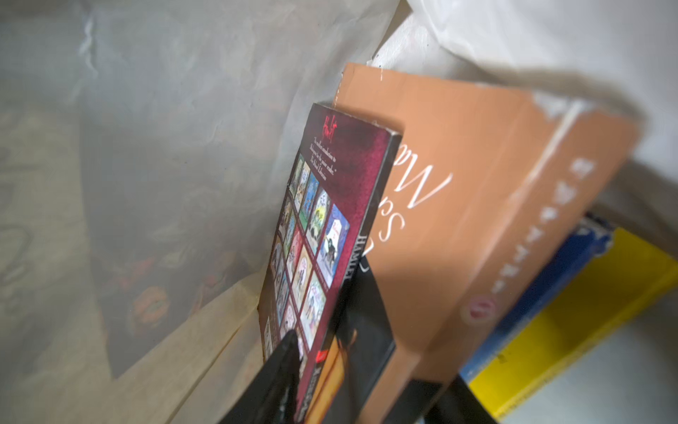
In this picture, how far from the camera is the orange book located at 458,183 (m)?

0.055 metres

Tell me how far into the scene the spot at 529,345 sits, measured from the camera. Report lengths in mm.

105 millimetres

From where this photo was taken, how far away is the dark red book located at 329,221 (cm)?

10.7 centimetres

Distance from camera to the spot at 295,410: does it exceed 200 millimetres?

nope

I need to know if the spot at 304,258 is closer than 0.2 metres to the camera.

yep

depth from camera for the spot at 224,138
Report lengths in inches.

5.8 inches

